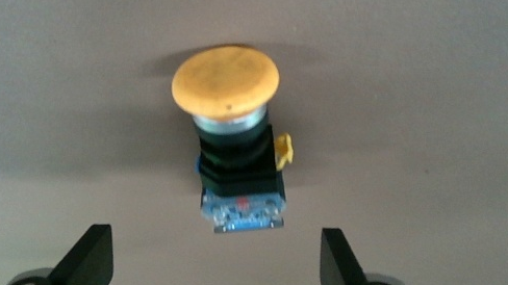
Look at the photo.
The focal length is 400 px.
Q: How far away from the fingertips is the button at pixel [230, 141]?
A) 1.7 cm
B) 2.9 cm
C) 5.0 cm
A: C
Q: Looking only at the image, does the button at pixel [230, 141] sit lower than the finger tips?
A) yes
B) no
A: B
